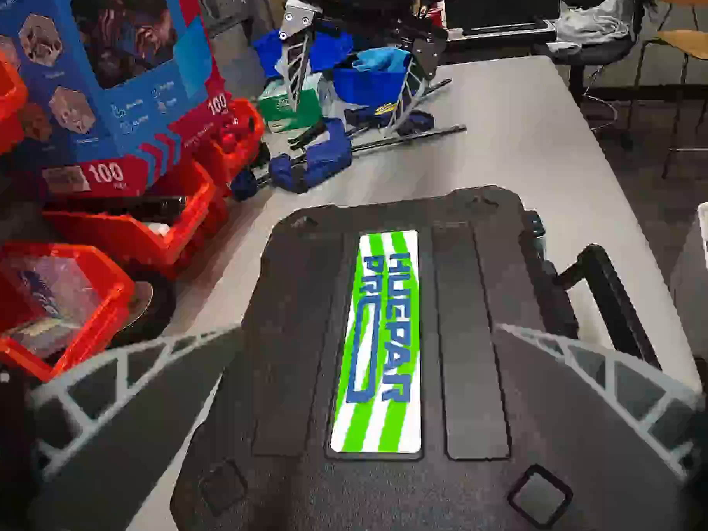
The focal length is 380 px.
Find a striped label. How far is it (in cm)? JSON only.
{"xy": [377, 405], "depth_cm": 18.5}
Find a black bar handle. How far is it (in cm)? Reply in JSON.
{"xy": [592, 268], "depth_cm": 24.5}
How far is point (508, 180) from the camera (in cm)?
48.7
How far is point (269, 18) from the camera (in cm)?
100.2
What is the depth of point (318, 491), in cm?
15.8
